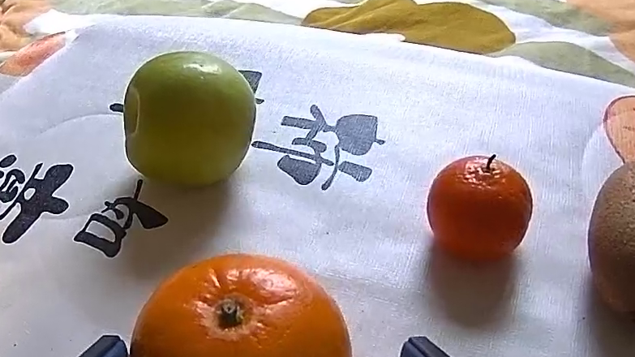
Question: To get the smooth green apple sliding away from the small mandarin at x=479, y=208, which side of it do I hit, left or right, camera view?
Answer: right

Question: Sliding the small mandarin at x=479, y=208 straight sideways in the image until it meets the smooth green apple, which direction would it travel: left or right?
Answer: left

